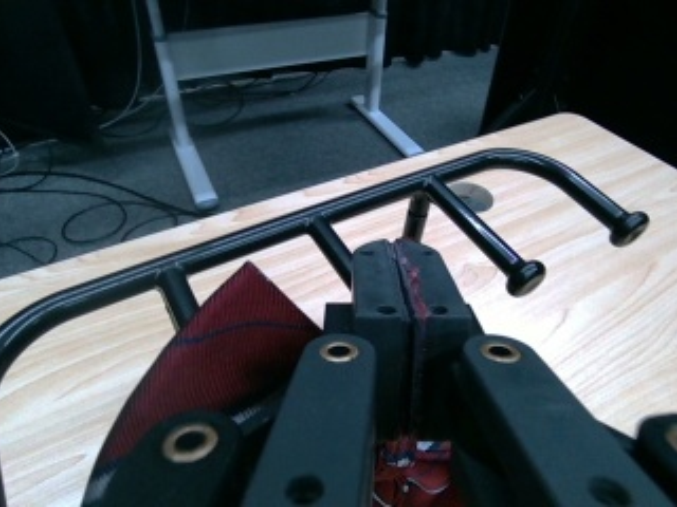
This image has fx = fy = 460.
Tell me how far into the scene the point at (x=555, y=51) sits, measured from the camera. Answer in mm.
1251

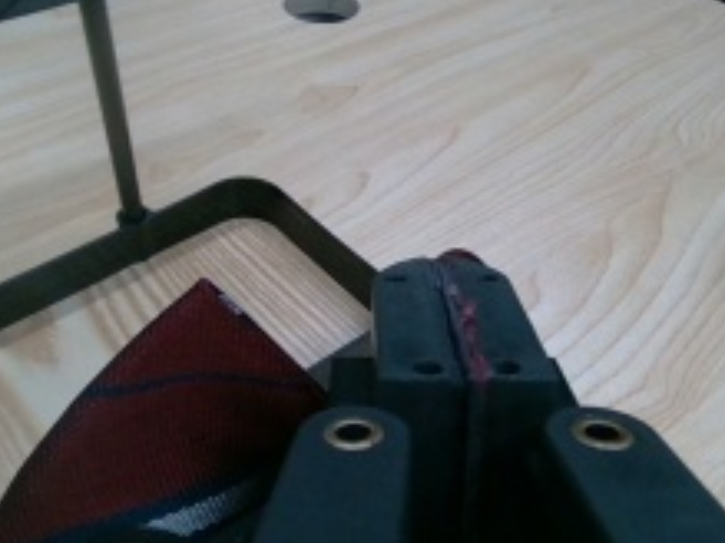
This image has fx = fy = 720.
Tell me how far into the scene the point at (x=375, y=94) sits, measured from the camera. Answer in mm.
400

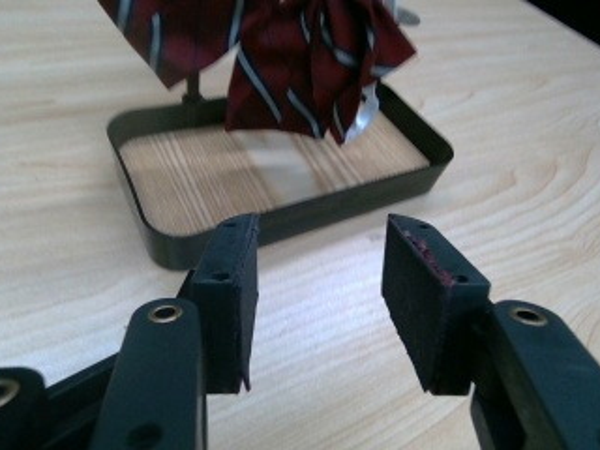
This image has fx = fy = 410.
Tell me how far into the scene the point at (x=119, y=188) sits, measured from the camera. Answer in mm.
230

